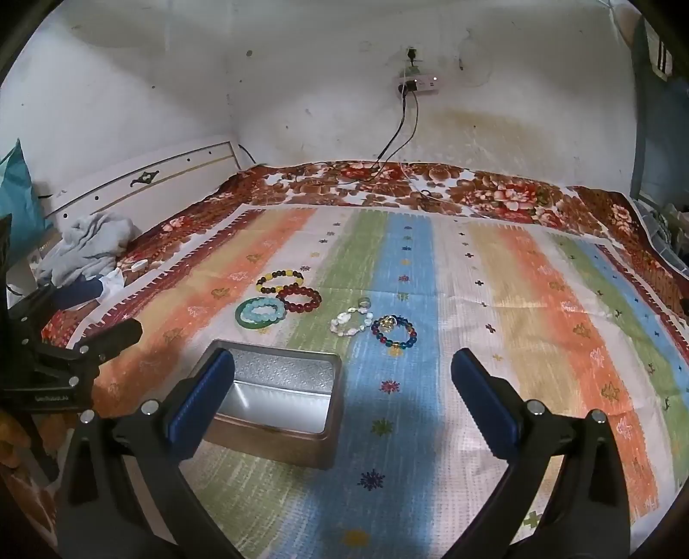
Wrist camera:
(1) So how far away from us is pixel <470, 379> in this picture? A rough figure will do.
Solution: It's 0.09 metres away.
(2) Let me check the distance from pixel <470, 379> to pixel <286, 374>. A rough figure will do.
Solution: Just about 0.22 metres.
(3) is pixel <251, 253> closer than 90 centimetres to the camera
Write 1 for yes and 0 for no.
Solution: 1
